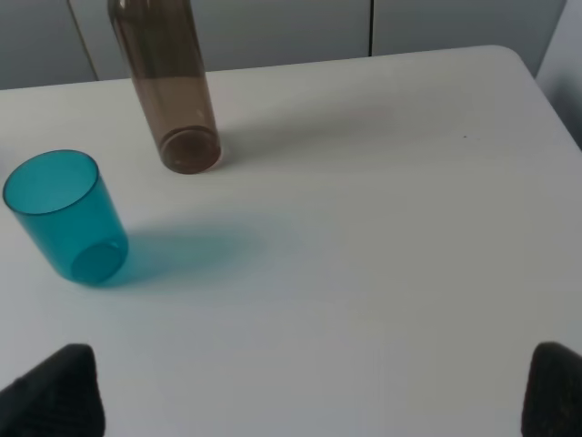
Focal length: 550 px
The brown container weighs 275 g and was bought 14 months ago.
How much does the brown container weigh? The brown container weighs 275 g.
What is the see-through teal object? A cup
If you measured from the camera, would the teal cup near (66, 218) or pixel (163, 169) be closer? The teal cup near (66, 218), by the look of it.
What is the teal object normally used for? Holding drinks
How distant is pixel (163, 169) from the teal cup near (66, 218)? Close to 152 mm.
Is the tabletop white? Yes, the tabletop is white.
